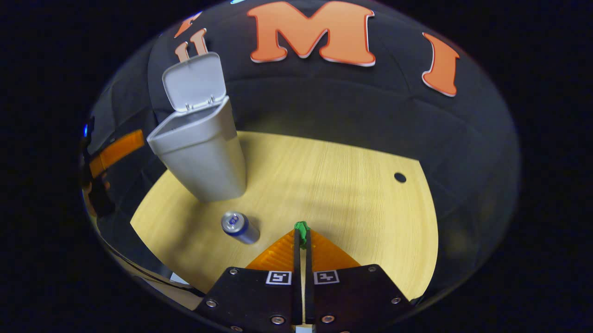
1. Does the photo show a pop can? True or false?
True
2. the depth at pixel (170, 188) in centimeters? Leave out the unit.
61.7
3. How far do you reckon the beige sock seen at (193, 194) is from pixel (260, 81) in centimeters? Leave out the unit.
No beige sock in view
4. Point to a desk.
(352, 194)
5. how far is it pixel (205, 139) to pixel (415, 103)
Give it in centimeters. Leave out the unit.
73.7
